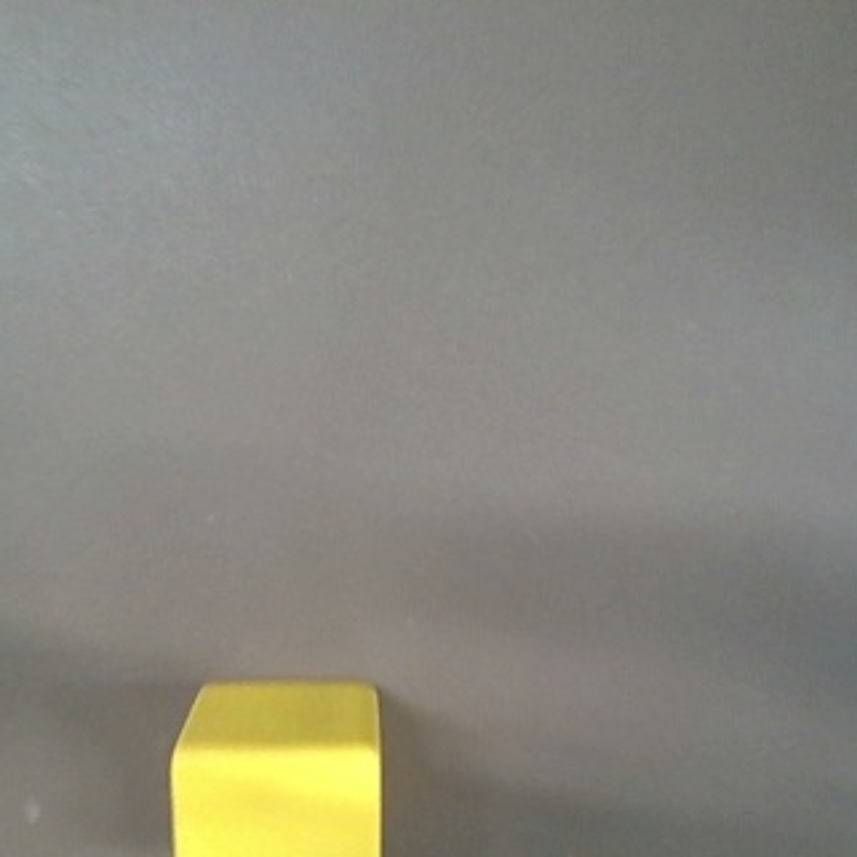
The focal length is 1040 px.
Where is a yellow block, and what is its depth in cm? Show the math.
Location: (273, 764)
Opposite edges: (174, 810), (380, 810)
Span in pixels = 380 − 174 = 206 px
Actual span ≈ 4.8 cm
Depth = focal length × actual span / span in pixels = 1040 × 4.8 / 206 = 24.2 cm
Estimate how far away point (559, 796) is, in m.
0.294
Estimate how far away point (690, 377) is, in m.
0.267
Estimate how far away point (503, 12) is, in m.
0.249
